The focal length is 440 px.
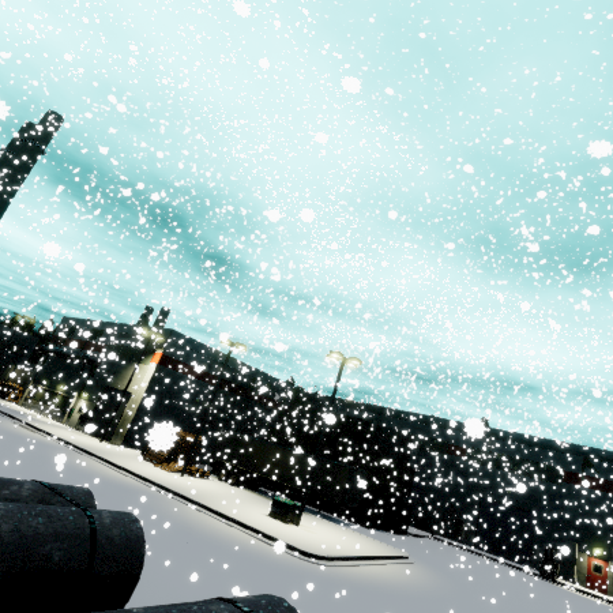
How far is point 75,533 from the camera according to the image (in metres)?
3.84

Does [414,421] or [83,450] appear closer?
[83,450]

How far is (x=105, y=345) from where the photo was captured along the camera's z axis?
1980 inches

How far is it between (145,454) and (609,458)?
3938cm

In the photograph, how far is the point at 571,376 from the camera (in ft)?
37.7

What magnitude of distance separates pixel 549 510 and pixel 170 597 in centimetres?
3770

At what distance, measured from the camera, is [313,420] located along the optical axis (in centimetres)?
4354

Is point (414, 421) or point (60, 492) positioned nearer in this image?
point (60, 492)

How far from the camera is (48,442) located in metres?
33.3

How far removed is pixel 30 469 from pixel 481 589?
23621mm

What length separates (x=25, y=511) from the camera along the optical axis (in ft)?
12.2

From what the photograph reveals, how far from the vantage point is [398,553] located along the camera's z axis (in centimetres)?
2568

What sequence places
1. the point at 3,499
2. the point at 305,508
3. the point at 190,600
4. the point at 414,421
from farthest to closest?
the point at 414,421 > the point at 305,508 > the point at 190,600 > the point at 3,499

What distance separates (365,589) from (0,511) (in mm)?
17403

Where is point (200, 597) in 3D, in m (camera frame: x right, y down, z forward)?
(-2.65, 7.57, 12.37)

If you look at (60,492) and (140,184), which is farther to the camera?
(140,184)

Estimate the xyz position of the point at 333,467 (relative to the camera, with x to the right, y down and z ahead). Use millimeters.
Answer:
(2335, 12599, 35182)

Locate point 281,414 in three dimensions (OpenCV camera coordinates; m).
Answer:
(-2.74, 13.39, 56.23)

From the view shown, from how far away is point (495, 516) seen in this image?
133 feet

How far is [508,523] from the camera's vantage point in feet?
130

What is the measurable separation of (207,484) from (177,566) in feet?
62.7

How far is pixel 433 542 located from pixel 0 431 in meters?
34.2

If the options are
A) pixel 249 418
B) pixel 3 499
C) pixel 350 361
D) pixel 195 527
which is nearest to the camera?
pixel 3 499
